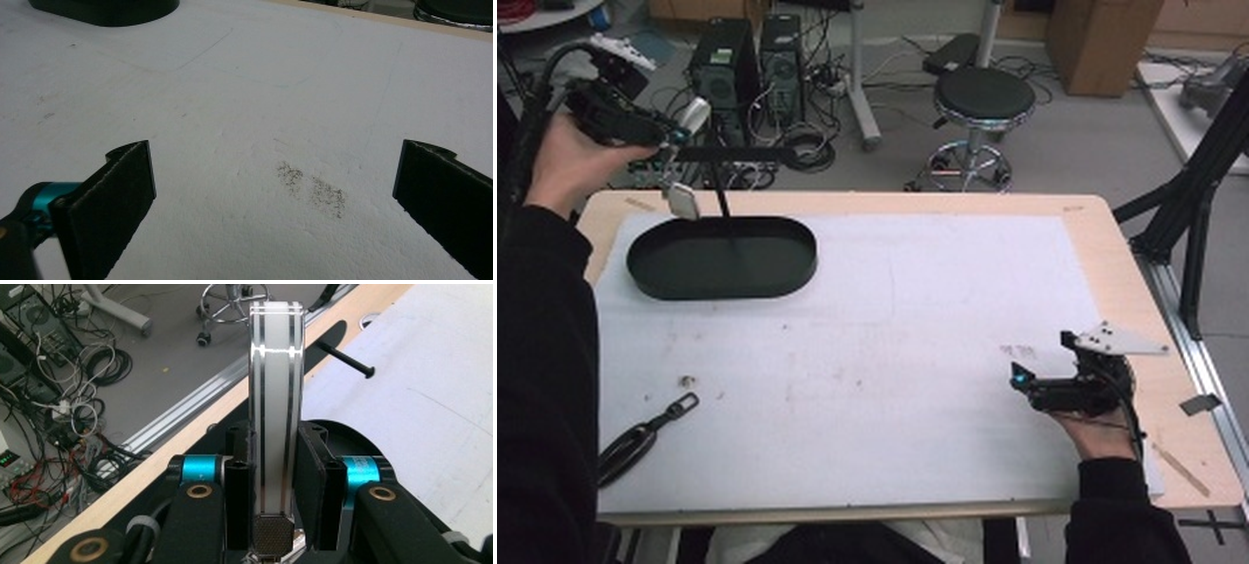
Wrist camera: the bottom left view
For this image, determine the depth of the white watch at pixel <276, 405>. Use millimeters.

Approximately 90 mm

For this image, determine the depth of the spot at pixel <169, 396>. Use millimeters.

Approximately 1250 mm

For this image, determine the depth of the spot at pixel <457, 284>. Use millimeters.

Approximately 493 mm

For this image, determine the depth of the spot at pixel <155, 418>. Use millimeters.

Approximately 1202 mm

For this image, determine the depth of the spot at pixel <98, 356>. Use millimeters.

Approximately 1414 mm

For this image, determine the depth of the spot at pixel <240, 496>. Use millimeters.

Approximately 81 mm

